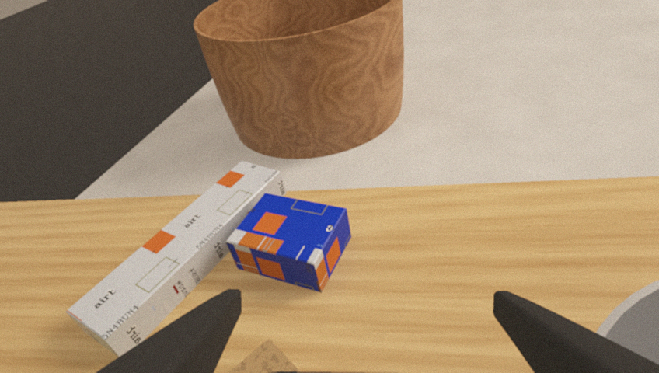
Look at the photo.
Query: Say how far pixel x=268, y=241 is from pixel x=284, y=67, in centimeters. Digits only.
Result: 14.1
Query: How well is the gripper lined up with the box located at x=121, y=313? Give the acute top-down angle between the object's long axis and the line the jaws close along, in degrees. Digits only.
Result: 59
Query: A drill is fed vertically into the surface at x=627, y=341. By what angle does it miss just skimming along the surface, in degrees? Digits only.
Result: 30
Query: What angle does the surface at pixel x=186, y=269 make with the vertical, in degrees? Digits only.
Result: 1
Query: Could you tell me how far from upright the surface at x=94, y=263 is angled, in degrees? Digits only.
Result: 90
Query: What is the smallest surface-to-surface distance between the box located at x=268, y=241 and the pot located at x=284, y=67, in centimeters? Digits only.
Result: 8.0
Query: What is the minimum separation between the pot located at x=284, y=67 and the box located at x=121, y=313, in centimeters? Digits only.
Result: 3.9
